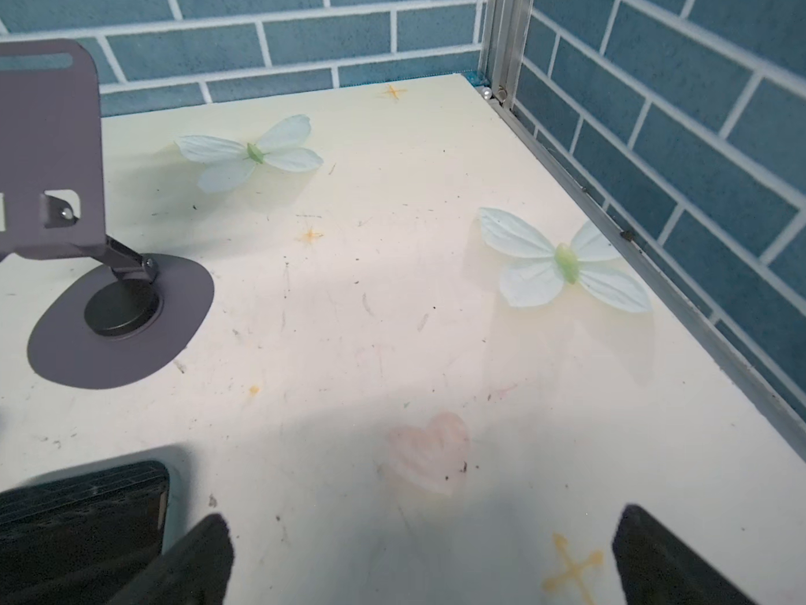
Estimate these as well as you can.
To touch the grey-purple stand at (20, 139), the robot must shift its gripper 158 mm left, 73 mm up and 102 mm forward.
